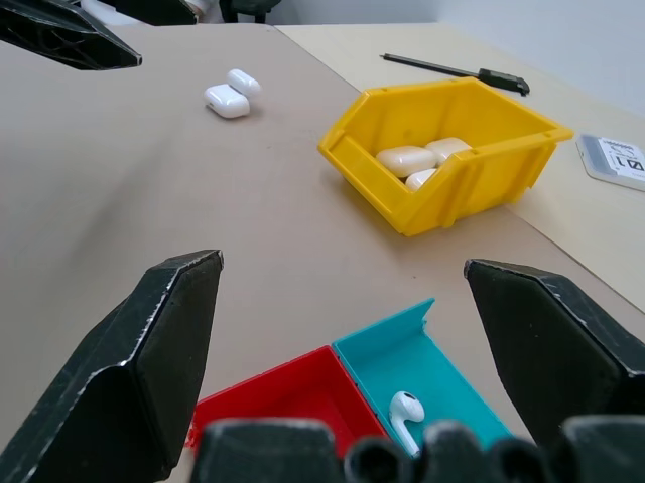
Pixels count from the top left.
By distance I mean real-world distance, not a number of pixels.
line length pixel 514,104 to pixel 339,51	352 mm
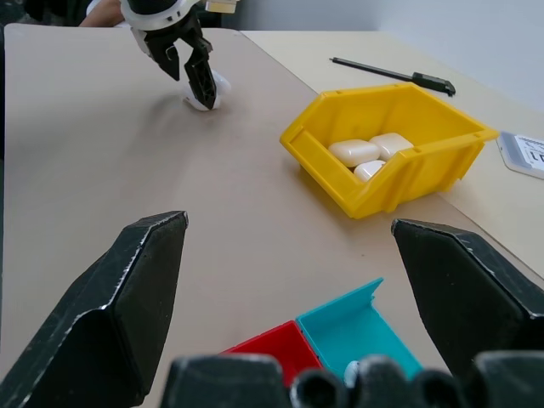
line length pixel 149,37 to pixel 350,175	246 mm
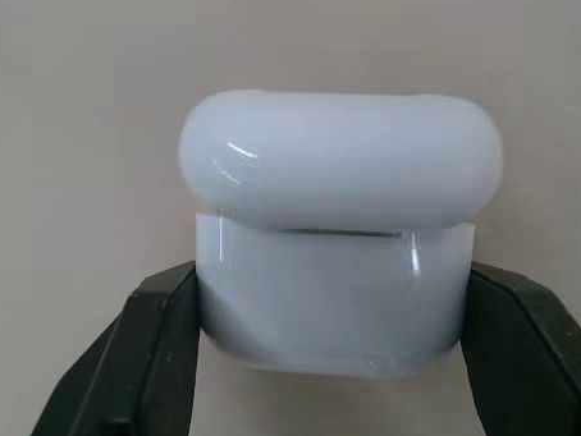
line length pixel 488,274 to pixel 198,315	51 mm
